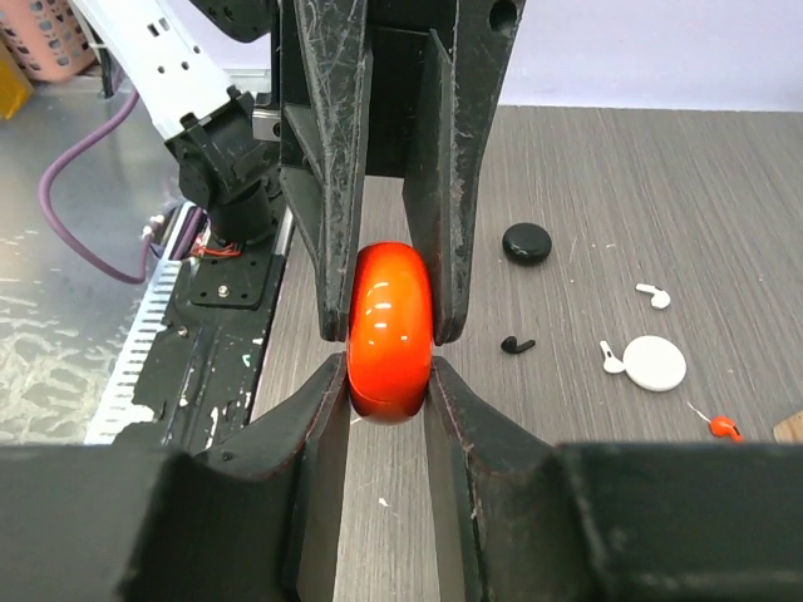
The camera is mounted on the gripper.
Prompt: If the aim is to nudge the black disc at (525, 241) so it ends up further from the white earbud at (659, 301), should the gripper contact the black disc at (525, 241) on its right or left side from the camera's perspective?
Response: Right

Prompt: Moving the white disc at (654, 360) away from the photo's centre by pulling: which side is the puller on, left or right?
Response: Right

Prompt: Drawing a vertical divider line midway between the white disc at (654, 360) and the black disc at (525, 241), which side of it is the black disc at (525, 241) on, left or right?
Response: Left

